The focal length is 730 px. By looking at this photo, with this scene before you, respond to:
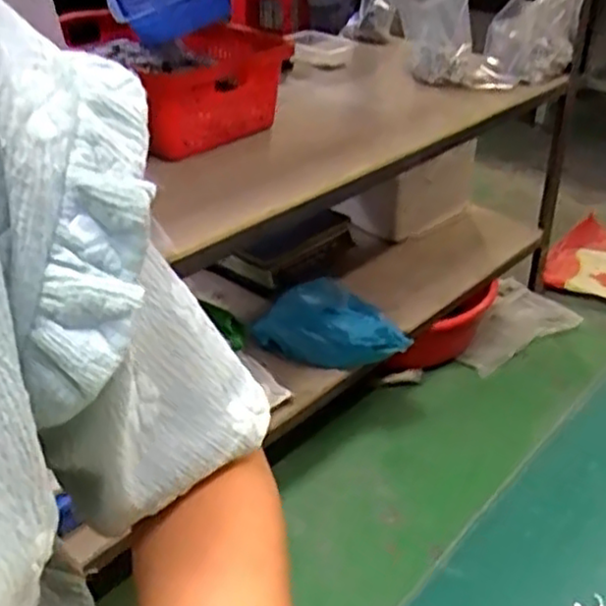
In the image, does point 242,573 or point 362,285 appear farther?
point 362,285

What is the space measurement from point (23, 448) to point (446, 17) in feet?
5.067

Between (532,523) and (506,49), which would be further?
(506,49)

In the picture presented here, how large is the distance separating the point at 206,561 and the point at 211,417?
6.0cm

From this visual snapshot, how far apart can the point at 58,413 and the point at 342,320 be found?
107.6 centimetres

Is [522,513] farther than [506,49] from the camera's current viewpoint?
No

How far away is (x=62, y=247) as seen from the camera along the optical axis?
0.232m

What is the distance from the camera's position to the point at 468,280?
1.490 meters

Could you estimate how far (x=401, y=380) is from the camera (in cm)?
160.3

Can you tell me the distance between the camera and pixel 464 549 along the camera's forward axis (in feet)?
1.262

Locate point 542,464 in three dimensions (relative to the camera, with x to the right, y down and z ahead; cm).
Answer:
(14.5, 9.7, 43.0)

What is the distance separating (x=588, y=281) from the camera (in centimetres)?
188.2

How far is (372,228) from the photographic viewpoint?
174.4cm

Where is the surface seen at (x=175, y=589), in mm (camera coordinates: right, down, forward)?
(-53, 119, 299)

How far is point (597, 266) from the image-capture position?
192.1 centimetres

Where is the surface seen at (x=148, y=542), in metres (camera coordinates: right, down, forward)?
(-0.069, 0.107, 0.322)

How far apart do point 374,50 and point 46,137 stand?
5.599ft

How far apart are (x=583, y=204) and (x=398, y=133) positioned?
3.374ft

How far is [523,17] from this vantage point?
1.534m

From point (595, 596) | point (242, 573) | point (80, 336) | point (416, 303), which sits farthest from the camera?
point (416, 303)

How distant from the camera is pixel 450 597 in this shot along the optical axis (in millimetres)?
364

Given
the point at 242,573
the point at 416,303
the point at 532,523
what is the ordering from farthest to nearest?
the point at 416,303, the point at 532,523, the point at 242,573

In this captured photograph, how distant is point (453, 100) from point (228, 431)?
1.218 meters
